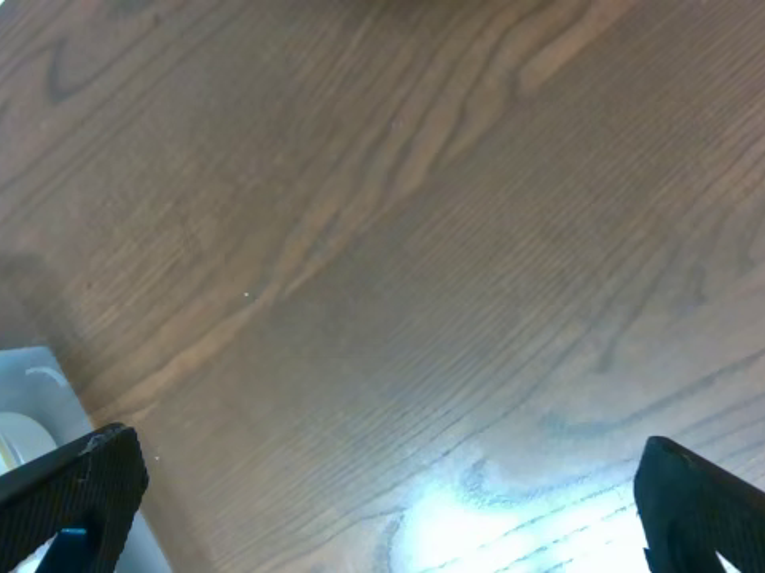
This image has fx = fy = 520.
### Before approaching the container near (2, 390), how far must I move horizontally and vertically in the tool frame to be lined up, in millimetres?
288 mm left and 162 mm down

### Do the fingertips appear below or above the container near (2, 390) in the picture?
below

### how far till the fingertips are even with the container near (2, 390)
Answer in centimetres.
24.4 cm

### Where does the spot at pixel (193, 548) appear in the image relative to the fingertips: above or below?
below

